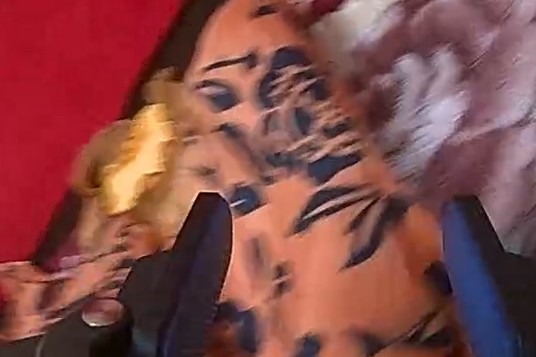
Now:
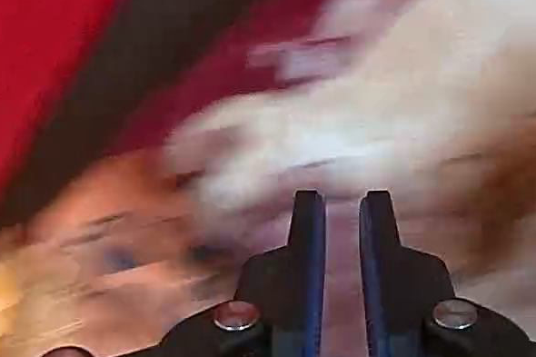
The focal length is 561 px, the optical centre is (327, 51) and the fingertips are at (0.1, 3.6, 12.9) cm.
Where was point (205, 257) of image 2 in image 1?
[356, 57]
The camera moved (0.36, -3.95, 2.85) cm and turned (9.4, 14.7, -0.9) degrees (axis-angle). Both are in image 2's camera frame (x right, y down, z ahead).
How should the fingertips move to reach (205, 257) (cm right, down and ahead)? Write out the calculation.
Match in image 1: (356, 57)
Lens distortion: too large to triangulate
Estimated depth: about 19.4 cm
Right of the camera: about -4.5 cm
Down from the camera: about 7.6 cm
Offset = (right, down, depth) - fingertips = (-4.5, 7.6, 19.4) - (0.1, 3.6, 12.9) = (-4.6, 4.0, 6.5) cm
Between the fingers? no
